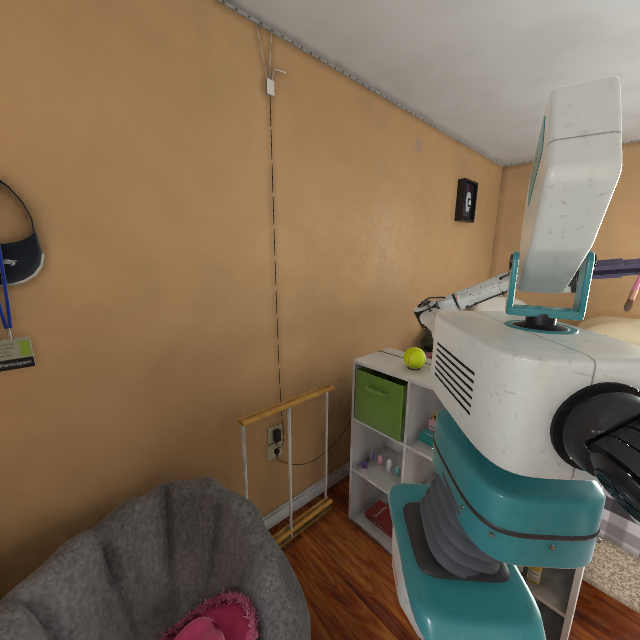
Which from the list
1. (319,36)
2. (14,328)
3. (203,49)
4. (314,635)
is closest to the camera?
(14,328)

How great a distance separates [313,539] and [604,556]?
118.6cm

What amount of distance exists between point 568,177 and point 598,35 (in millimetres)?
1528

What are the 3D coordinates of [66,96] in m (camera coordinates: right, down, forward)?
(-0.700, -0.617, 0.831)

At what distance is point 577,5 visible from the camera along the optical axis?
1065 mm

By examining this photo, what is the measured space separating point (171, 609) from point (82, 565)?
33.2 centimetres

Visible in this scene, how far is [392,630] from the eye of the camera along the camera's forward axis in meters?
1.156

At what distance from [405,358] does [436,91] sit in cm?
145.3

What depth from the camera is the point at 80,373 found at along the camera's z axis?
37.37 inches

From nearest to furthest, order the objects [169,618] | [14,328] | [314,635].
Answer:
[14,328], [169,618], [314,635]

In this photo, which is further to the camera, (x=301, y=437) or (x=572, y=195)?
(x=301, y=437)

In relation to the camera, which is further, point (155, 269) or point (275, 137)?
point (275, 137)

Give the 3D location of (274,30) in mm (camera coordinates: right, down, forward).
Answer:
(-180, -1142, 1187)

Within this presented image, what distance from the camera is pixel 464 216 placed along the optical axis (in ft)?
8.108

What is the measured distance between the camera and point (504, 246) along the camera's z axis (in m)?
2.991

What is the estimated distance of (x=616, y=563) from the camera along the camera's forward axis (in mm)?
1091

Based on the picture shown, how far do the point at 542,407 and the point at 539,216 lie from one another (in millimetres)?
249

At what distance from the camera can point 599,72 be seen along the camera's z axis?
1.447 meters

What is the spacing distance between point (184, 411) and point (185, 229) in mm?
700

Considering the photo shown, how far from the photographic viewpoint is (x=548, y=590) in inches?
39.33

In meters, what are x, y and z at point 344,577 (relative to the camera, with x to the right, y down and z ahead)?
(0.110, 1.152, 1.346)

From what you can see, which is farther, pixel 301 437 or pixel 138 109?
pixel 301 437

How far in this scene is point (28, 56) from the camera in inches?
30.44
